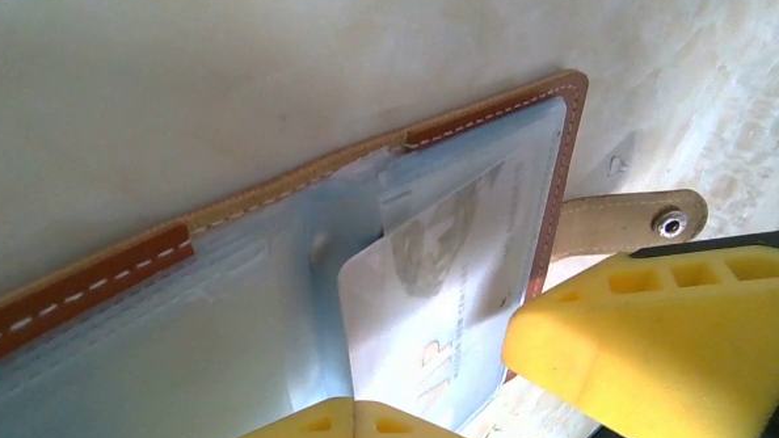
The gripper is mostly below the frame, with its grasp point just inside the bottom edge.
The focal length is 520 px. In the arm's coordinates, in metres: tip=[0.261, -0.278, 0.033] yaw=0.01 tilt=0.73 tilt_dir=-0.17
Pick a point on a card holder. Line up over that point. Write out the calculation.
Card holder: pixel (185, 337)
Where the gripper would land: (306, 378)
Offset right in the picture: about -0.021 m
Offset up in the picture: about 0.023 m
Picture right, in the arm's axes = (cos(yaw), sin(yaw)) = (cos(0.01), sin(0.01)) = (1.000, 0.010)
Picture up, in the arm's axes = (-sin(yaw), cos(yaw)) = (-0.010, 1.000)
Move = offset right * picture right + offset up * picture up = -0.021 * (1.000, 0.010) + 0.023 * (-0.010, 1.000) = (-0.021, 0.023) m
New position = tip + move = (0.261, -0.278) + (-0.021, 0.023) = (0.240, -0.255) m
Distance to move = sqrt((-0.021)^2 + 0.023^2) = 0.031 m
Lined up before the move (within 0.02 m)? 0.031 >= 0.02, so no
